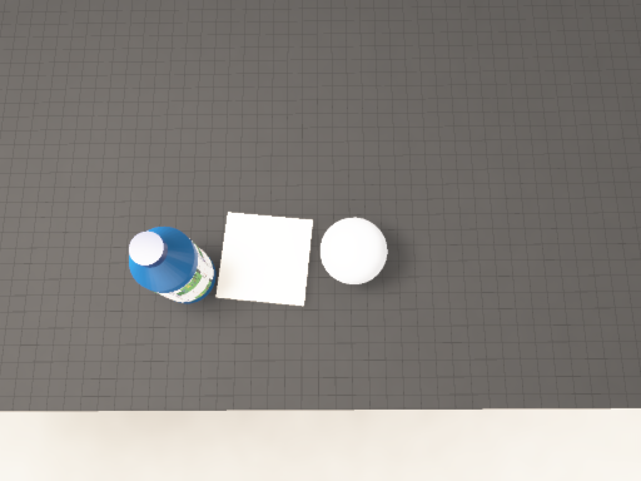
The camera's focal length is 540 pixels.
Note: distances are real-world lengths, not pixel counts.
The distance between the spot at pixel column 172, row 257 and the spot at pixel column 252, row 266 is 132 mm.
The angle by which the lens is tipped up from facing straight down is 13 deg.
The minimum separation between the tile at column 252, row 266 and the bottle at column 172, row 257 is 4 mm.
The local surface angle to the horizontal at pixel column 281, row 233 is 0 deg.
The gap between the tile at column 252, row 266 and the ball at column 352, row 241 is 21 mm.
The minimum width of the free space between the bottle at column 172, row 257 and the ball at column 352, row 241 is 120 mm.
